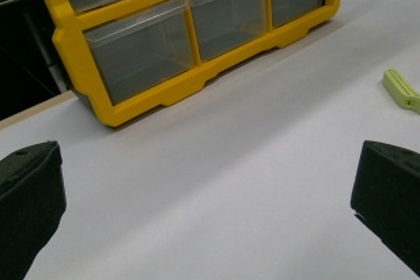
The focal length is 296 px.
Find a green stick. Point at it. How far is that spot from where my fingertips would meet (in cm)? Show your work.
Where the fingertips would meet: at (214, 156), depth ≈ 11.2 cm
Green stick: at (404, 91), depth ≈ 25.0 cm
Ahead = object depth - fingertip depth = 25.0 - 11.2 = 13.8 cm
Right of the fingertips ≈ 17.5 cm
Down from the fingertips ≈ -5.3 cm
Distance = sqrt(ahead^2 + right^2 + down^2) = sqrt(13.8^2 + 17.5^2 + (-5.3)^2) = 22.9 cm
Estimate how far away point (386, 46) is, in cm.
34.9
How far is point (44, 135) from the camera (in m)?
0.355
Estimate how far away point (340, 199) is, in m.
0.192
